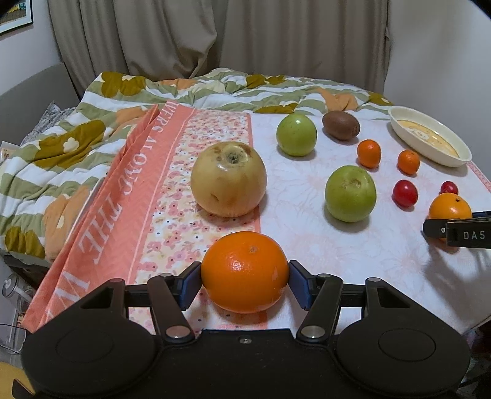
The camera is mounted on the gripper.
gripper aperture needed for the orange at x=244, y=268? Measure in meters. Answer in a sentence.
The width across the orange at x=244, y=268 works out to 0.053 m.
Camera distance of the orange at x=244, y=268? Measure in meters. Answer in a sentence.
The distance between the lens and the orange at x=244, y=268 is 0.125 m.
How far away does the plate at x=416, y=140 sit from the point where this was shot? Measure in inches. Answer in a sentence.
Seen from the camera, the plate at x=416, y=140 lies at a depth of 11.1 in.
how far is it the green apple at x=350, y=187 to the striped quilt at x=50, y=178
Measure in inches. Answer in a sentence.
The striped quilt at x=50, y=178 lies at a distance from the green apple at x=350, y=187 of about 34.2 in.
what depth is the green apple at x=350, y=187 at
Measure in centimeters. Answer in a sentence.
The camera is separated from the green apple at x=350, y=187 by 18.4 cm.
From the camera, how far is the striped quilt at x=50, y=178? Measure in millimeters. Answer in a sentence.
In this image, the depth of the striped quilt at x=50, y=178 is roughly 573 mm.
